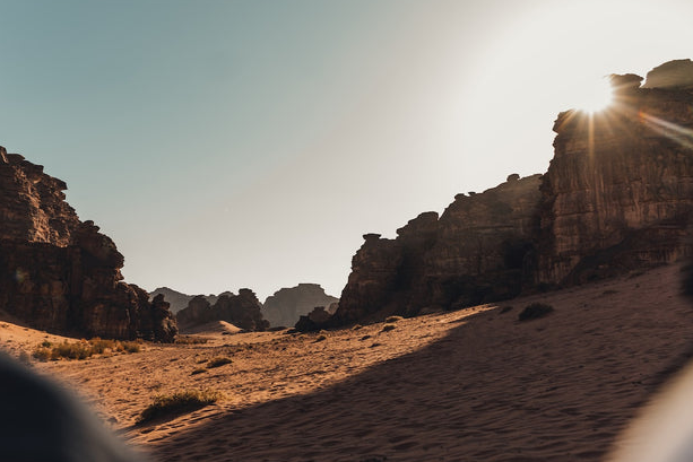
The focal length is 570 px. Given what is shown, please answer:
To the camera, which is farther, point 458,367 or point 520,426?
point 458,367

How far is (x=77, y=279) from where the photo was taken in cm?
4629

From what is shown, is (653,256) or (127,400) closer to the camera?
(127,400)

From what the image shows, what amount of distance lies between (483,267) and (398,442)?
49.4m

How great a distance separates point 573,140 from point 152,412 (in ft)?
134

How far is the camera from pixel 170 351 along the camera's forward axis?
31272 mm

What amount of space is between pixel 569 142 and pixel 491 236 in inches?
597

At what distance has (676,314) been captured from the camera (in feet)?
46.7

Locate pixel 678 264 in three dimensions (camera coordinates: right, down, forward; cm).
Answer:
(1573, 153, 2997)

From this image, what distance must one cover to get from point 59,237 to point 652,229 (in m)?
60.9

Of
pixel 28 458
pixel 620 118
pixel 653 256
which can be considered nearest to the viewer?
pixel 28 458

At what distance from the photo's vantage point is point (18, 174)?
193ft

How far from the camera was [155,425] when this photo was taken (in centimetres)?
955

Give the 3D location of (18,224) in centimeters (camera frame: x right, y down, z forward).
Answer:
(-3563, -68, 5718)

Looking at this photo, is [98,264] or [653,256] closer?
[653,256]

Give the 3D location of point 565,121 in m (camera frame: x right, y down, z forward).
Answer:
(16.66, -8.63, 46.36)

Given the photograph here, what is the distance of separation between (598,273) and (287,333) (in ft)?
88.1

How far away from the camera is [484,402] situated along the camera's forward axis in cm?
823

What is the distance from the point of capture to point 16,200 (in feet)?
190

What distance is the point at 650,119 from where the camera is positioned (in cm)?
4358

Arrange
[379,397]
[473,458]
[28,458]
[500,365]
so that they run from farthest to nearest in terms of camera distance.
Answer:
1. [500,365]
2. [379,397]
3. [473,458]
4. [28,458]

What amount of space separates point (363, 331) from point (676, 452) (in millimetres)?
29827

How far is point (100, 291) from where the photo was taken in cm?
4626
